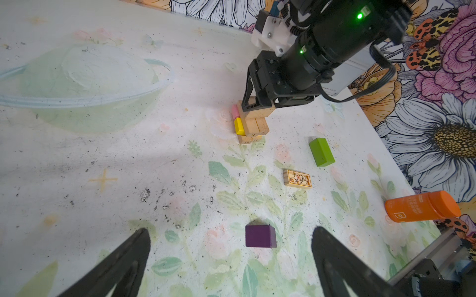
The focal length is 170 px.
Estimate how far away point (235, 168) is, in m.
0.324
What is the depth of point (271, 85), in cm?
22.2
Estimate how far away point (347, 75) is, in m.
0.516
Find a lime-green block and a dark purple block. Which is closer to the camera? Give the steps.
Lime-green block: at (323, 156), depth: about 39.5 cm
Dark purple block: at (260, 233), depth: about 26.7 cm
Comparison: 26.7 < 39.5
Answer: dark purple block
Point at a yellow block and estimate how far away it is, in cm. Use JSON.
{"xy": [238, 125], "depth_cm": 33.7}
